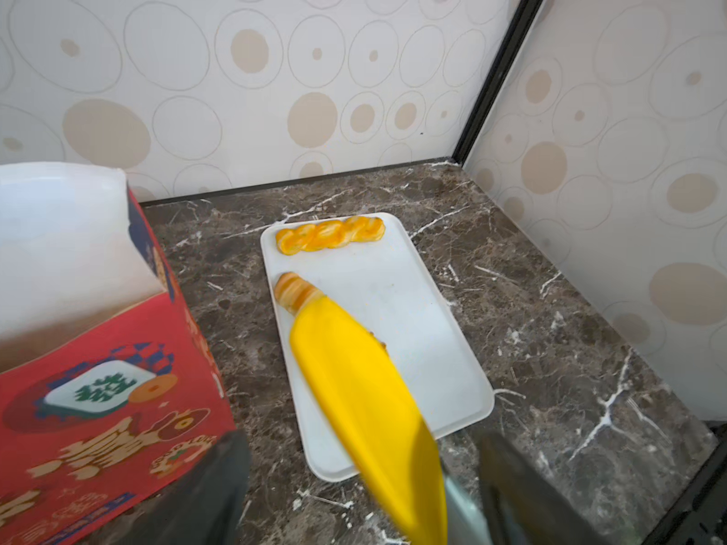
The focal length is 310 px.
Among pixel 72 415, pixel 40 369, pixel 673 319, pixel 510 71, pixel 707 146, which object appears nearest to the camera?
pixel 40 369

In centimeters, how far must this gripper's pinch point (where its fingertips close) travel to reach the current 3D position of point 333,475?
30.4

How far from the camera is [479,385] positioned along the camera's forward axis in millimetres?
445

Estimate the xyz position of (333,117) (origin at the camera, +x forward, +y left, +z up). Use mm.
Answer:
(618, 62, 293)

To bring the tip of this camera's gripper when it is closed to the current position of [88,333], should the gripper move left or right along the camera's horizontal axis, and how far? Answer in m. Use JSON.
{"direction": "left", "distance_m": 0.121}

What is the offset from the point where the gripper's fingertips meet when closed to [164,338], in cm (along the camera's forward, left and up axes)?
(7.0, 10.8, 1.7)

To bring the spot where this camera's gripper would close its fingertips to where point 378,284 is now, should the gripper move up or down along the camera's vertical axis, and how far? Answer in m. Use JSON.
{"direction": "up", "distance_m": 0.031}

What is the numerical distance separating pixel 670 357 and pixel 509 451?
71.9cm

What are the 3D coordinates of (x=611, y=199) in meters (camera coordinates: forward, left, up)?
(0.580, -0.471, 0.129)

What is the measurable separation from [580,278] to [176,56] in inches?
32.86

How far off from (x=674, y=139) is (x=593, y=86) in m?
0.161

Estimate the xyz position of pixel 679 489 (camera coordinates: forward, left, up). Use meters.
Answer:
(0.416, -0.432, -0.277)

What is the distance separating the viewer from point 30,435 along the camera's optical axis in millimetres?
154

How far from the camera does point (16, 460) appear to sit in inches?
6.36

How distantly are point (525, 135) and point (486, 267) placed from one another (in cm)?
32.9

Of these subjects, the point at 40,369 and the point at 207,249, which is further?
the point at 207,249

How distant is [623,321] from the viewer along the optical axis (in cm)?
61.3

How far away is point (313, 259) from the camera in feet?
1.706

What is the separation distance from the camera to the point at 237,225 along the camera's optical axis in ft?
1.765

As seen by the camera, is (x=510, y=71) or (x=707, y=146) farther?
(x=510, y=71)

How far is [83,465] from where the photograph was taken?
207mm

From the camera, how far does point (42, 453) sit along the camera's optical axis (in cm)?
17.0

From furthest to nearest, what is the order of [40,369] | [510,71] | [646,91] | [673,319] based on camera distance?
[510,71] > [673,319] > [646,91] > [40,369]

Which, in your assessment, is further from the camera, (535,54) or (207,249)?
(535,54)

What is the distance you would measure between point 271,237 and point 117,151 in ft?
0.885

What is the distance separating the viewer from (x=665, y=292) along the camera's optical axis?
1.780ft

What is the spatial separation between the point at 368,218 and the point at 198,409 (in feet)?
1.297
